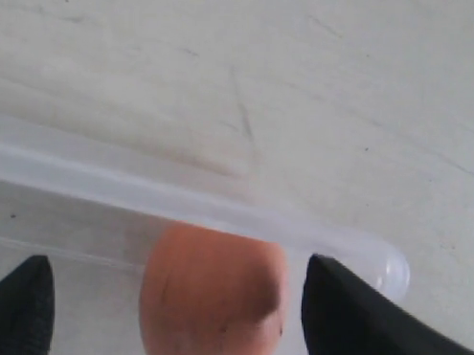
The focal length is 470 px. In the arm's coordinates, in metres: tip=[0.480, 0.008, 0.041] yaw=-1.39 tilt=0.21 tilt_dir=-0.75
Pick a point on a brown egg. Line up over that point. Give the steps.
Brown egg: pixel (212, 305)
Where the gripper would land: (180, 276)
Gap right in the image ≈ 0.007 m
Gap up in the image ≈ -0.005 m
Image right, in the arm's axes = (cos(yaw), sin(yaw)) = (cos(-1.39), sin(-1.39)) = (0.180, -0.984)
Image up, in the arm's axes = (-sin(yaw), cos(yaw)) = (0.984, 0.180)
Move = gap right × image right + gap up × image up = 0.007 × (0.180, -0.984) + (-0.005) × (0.984, 0.180) = (-0.004, -0.008) m
New position = tip + move = (0.480, 0.008) + (-0.004, -0.008) = (0.476, 0.000) m
Distance to move = √((-0.004)² + (-0.008)²) = 0.009 m
Lined up before the move (within 0.02 m)? 0.009 < 0.02, so yes
